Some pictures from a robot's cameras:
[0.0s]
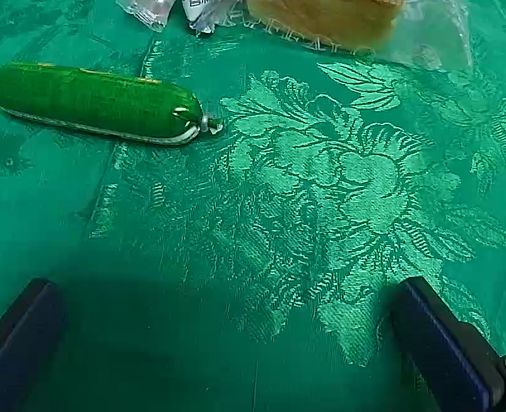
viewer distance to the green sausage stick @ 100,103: 125mm
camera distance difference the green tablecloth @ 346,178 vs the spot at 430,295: 36mm
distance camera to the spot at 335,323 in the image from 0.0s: 112mm
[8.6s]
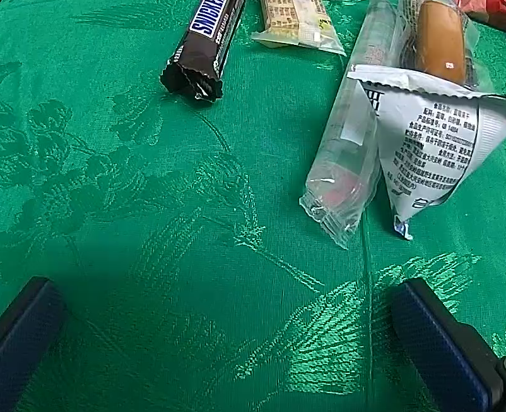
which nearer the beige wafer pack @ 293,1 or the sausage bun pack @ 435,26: the sausage bun pack
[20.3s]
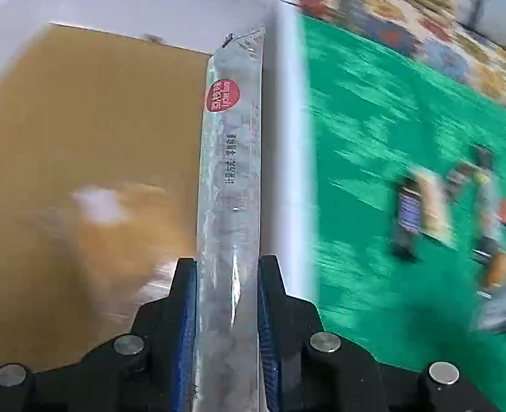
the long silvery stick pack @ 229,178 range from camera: 125mm
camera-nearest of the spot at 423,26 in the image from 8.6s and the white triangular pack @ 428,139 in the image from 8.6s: the white triangular pack @ 428,139 in the image from 8.6s
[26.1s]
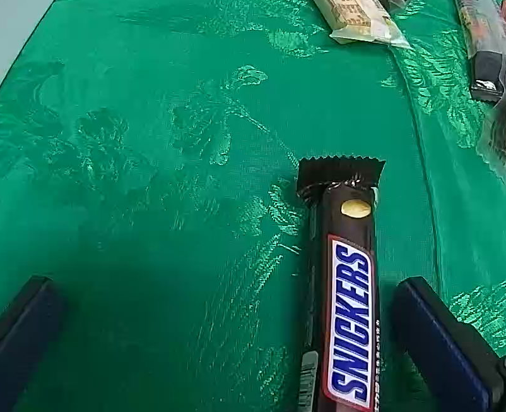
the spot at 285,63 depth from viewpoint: 170mm
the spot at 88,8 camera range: 191mm
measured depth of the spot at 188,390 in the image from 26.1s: 99mm
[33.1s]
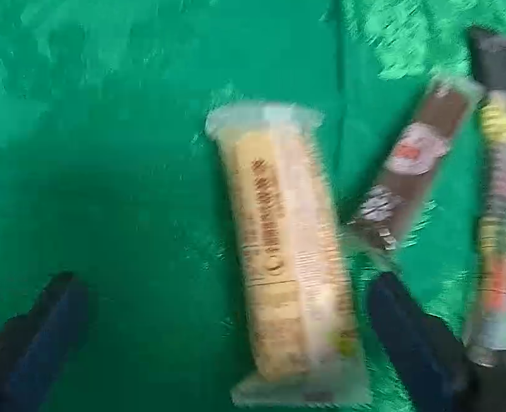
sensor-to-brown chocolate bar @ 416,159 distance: 140mm
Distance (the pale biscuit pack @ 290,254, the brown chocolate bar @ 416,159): 65mm
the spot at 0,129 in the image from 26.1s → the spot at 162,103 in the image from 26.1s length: 74mm
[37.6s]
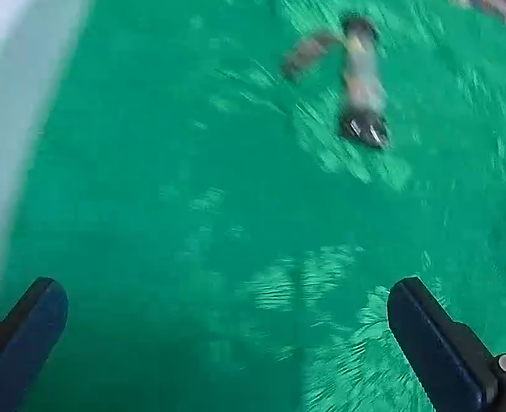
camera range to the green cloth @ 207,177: 264mm
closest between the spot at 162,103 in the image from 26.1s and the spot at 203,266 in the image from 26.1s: the spot at 203,266 in the image from 26.1s
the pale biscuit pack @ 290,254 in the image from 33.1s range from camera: 118mm
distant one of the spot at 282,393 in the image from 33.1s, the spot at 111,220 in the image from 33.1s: the spot at 111,220 in the image from 33.1s
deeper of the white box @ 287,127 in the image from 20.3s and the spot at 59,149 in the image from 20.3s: the spot at 59,149 in the image from 20.3s
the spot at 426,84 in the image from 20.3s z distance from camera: 598mm
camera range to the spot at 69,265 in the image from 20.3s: 261mm
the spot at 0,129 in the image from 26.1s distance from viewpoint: 141mm
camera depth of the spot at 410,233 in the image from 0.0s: 127mm
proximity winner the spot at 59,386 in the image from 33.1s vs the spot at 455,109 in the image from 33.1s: the spot at 59,386 in the image from 33.1s
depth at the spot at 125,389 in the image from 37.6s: 180mm
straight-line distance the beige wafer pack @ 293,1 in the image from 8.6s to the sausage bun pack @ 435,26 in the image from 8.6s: 73mm
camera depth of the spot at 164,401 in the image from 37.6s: 181mm
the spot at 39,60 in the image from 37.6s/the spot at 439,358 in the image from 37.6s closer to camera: the spot at 439,358 in the image from 37.6s
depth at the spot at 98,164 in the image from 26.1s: 135mm
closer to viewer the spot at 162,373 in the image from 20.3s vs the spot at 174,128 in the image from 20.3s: the spot at 162,373 in the image from 20.3s
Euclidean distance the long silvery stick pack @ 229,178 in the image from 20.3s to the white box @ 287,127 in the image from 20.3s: 161mm
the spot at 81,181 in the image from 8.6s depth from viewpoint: 132mm
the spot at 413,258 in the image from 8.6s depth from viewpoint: 124mm
